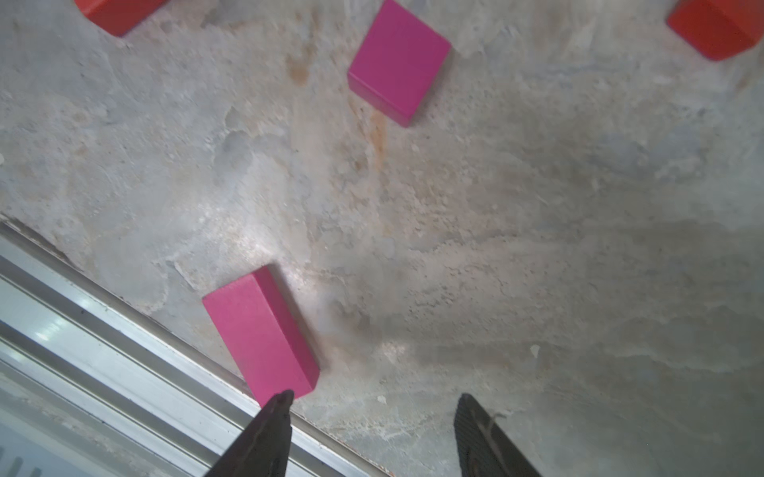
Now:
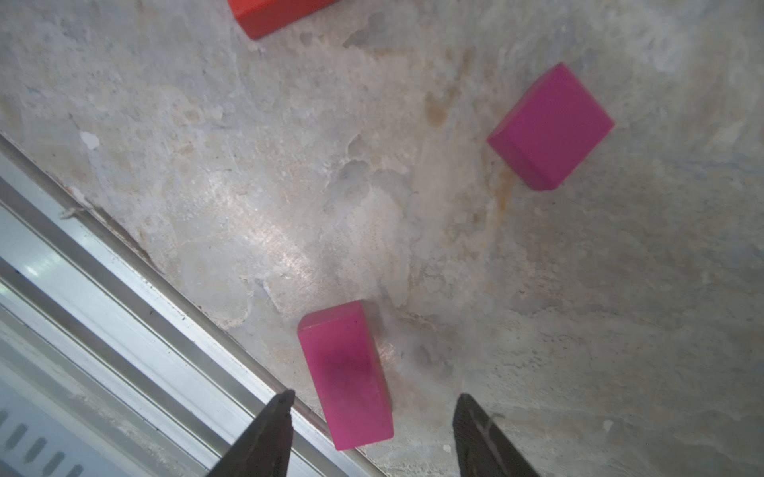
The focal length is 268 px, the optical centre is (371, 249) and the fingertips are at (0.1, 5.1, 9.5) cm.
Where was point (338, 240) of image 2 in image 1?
[234, 210]
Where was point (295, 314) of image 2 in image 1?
[209, 289]
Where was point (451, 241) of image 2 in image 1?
[339, 192]
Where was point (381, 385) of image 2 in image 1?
[301, 345]
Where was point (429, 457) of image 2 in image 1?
[367, 411]
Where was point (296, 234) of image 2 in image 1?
[194, 212]
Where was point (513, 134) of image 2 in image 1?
[357, 72]
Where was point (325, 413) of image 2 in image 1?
[245, 376]
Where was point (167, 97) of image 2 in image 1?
[55, 105]
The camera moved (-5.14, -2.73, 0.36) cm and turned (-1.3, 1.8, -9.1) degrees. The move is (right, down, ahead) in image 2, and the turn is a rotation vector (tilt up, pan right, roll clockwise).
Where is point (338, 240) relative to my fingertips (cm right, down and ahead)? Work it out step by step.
Same point in image 1: (234, 210)
Lens distortion: small
Without the rotation = (234, 210) rotated by (1.3, -1.8, 9.1) degrees = (231, 181)
Parallax in x = 231 - 338 = -107 px
Pixels from centre = 231 - 371 = -140 px
Depth = (focal length * move right - pixels from centre * move ahead) / parallax = (268 * (-5.14) - (-140) * 0.36) / (-107) = (-1377.52 - (-50.4)) / (-107) = -1327.12 / (-107) = 12.4 cm
Right of the camera = (x - centre x) * depth / focal length = (338 - 371) * 12.4 / 268 = -1.5 cm
Down from the camera = (y - centre y) * depth / focal length = (240 - 249) * 12.4 / 268 = -0.4 cm
From the fingertips = (right, down, depth) - fingertips = (-1.5, -0.4, 12.4) - (0.1, 5.1, 9.5) = (-1.6, -5.5, 2.9) cm
Between the fingers? no
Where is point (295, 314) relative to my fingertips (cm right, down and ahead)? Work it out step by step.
Same point in image 1: (209, 289)
Lens distortion: small
Without the rotation = (209, 289) rotated by (1.3, -1.8, 9.1) degrees = (194, 256)
Parallax in x = 194 - 295 = -101 px
Pixels from centre = 194 - 371 = -177 px
Depth = (focal length * move right - pixels from centre * move ahead) / parallax = (268 * (-5.14) - (-177) * 0.36) / (-101) = (-1377.52 - (-63.72)) / (-101) = -1313.8 / (-101) = 13.0 cm
Right of the camera ≈ -3.7 cm
Down from the camera ≈ 2.9 cm
From the fingertips = (right, down, depth) - fingertips = (-3.7, 2.9, 13.0) - (0.1, 5.1, 9.5) = (-3.8, -2.2, 3.5) cm
Between the fingers? no
